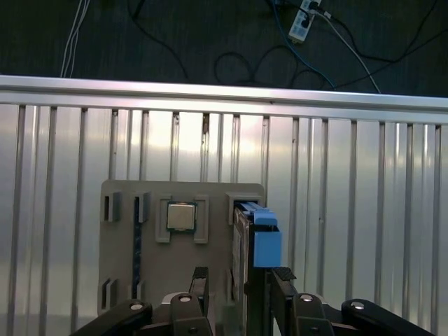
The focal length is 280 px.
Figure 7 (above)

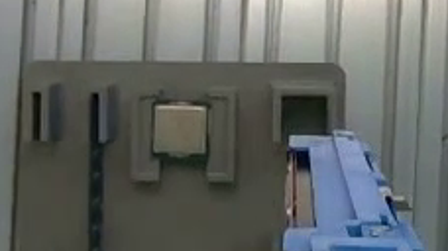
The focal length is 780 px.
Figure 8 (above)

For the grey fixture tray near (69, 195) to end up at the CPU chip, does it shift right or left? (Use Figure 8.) right
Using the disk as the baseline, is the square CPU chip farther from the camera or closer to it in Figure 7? farther
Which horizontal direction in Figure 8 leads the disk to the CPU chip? left
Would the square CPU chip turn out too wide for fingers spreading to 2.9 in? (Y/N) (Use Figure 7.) N
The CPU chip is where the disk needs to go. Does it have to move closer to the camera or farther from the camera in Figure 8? farther
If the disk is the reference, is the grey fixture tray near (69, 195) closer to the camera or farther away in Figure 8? farther
